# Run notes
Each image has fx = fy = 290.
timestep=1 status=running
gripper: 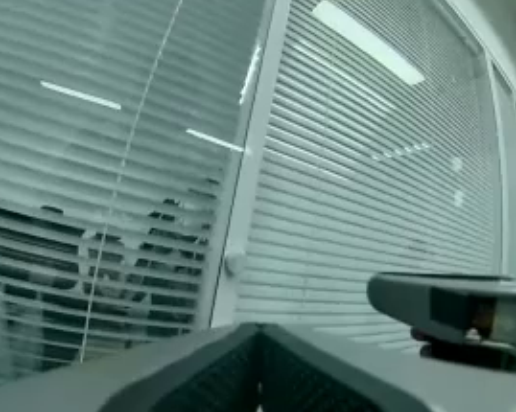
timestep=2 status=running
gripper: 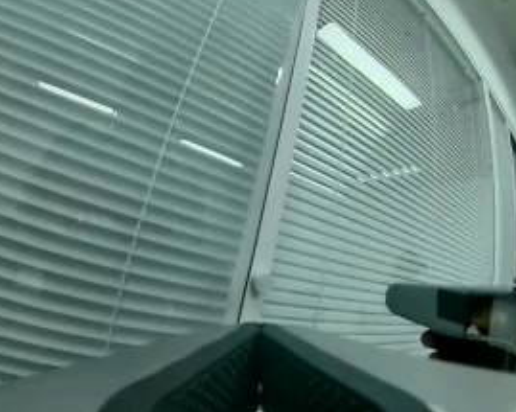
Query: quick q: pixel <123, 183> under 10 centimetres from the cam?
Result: no
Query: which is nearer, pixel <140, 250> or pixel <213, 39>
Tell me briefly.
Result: That would be pixel <140, 250>.
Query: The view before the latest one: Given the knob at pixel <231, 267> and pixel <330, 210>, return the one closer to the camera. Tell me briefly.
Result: That's the knob at pixel <231, 267>.
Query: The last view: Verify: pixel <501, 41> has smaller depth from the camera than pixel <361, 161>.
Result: no
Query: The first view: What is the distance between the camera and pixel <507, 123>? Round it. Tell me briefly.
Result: Somewhere near 105 centimetres.
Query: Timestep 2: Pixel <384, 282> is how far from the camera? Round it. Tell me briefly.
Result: I'd estimate 59 centimetres.
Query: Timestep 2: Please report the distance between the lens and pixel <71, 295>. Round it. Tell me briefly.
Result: Estimated at 30 centimetres.
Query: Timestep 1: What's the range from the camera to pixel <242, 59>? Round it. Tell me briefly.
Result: Its depth is about 44 centimetres.
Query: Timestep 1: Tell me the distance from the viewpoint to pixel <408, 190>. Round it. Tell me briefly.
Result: Approximately 62 centimetres.
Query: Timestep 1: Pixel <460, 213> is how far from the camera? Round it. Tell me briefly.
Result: 73 centimetres or so.
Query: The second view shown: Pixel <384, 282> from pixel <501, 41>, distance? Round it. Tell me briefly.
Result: My estimate is 231 centimetres.
